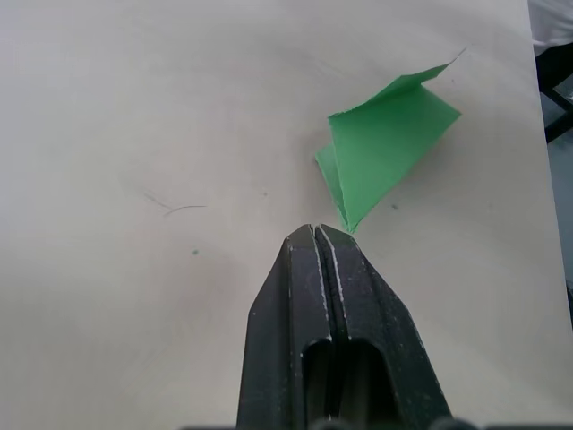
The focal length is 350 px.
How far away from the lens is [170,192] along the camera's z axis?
0.546ft

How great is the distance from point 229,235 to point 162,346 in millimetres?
55

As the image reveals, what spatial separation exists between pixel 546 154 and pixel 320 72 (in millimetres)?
191

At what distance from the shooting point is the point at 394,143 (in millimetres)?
179

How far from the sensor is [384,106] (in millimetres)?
190

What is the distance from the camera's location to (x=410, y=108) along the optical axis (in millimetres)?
198

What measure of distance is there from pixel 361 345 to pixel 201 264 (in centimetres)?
10.2

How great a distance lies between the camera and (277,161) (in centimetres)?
19.2

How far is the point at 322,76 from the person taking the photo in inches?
9.72

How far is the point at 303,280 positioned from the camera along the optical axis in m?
0.068

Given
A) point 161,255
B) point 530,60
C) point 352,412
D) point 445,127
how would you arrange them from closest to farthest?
1. point 352,412
2. point 161,255
3. point 445,127
4. point 530,60

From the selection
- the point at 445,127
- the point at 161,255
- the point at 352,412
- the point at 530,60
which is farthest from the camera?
the point at 530,60

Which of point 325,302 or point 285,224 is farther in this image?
point 285,224

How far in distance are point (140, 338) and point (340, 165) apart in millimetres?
111

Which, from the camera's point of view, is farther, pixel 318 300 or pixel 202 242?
pixel 202 242

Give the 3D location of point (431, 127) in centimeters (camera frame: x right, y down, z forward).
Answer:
(8.1, -4.9, 19.7)

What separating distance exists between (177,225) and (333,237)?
0.099m

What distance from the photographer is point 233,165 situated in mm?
185

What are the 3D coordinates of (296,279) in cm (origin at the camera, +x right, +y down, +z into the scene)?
(0.2, 1.2, 6.8)

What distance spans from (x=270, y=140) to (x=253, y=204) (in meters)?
0.046

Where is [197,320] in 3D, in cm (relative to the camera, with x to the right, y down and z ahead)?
(-3.5, 4.1, 13.6)

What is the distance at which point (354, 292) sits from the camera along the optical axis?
6.6 cm

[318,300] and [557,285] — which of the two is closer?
[318,300]
